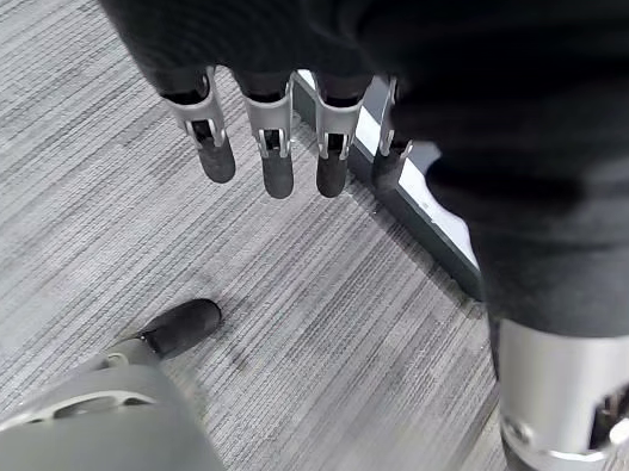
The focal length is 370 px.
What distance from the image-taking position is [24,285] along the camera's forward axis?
50.3 cm

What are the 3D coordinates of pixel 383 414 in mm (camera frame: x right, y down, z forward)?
(112, 290, 584)

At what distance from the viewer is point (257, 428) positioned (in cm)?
53.6

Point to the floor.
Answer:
(48, 193)

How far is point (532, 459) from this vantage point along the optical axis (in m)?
0.09

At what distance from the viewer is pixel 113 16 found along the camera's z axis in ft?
0.24

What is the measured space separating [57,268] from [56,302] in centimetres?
4.6

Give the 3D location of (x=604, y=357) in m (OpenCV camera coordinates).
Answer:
(0.054, 0.023, 0.068)

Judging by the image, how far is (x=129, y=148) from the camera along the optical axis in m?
0.57

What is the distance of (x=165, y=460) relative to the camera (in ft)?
0.53

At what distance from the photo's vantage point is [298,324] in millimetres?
580

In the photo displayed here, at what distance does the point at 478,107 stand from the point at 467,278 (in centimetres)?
61.1

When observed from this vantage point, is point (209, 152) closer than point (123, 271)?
Yes

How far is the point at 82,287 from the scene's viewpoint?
1.705 ft

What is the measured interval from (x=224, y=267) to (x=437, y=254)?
1.157 feet

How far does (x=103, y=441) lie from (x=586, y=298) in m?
0.19

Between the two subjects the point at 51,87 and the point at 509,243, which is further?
the point at 51,87

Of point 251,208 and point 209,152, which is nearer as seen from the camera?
point 209,152
